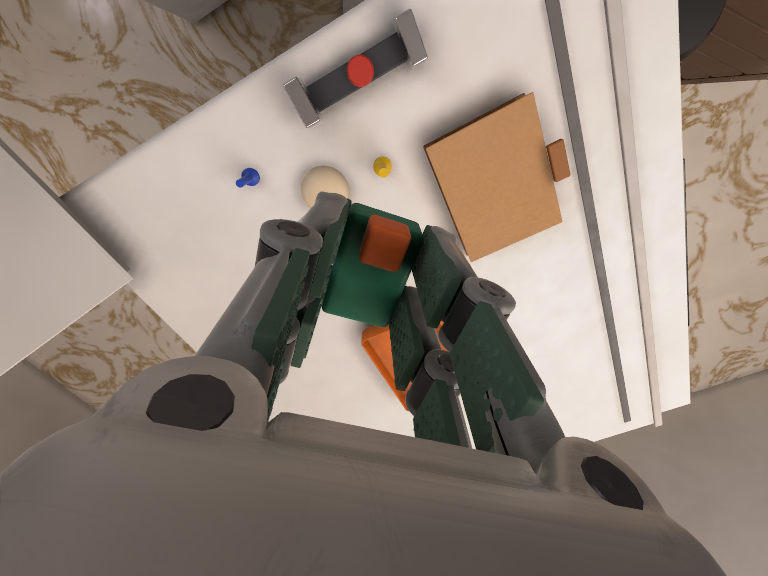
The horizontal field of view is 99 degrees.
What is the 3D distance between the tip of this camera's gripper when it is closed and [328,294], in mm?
22

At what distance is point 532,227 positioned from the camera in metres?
0.473

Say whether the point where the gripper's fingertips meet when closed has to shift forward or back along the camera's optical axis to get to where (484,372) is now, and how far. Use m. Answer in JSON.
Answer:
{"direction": "back", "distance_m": 0.054}

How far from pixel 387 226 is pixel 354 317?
4.8 cm

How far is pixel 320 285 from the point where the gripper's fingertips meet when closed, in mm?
35

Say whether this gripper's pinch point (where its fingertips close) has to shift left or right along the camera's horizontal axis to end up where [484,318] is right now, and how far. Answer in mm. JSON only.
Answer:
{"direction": "right", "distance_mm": 31}

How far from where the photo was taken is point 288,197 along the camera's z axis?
47.2 cm

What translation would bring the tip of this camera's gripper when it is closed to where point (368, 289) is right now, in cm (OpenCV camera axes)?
(-0.1, 0.2, 1.0)

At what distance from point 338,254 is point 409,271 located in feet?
0.099

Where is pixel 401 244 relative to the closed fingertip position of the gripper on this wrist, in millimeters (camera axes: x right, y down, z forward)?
(11, -14, -11)

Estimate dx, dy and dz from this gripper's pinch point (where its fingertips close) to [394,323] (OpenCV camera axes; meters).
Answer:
(0.010, 0.017, 0.016)

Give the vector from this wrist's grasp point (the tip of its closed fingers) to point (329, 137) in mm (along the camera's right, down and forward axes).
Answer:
(-67, -199, 306)

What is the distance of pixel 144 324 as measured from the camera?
5.293ft

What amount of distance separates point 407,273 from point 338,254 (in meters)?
0.029

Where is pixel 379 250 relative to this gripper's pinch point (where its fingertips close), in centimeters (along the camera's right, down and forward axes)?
(0.4, -1.2, -1.0)

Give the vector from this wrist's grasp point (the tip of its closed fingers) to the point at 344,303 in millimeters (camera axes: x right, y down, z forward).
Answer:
(-12, 8, 13)

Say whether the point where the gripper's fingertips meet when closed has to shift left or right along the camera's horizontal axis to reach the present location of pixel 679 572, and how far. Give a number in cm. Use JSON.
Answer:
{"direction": "right", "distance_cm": 3.8}

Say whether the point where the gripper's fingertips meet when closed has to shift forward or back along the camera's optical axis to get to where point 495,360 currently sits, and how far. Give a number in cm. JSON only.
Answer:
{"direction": "back", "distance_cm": 5.7}

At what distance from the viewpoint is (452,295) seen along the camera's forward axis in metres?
0.100

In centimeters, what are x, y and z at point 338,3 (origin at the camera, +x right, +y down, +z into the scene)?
(-14.5, -90.9, 104.5)
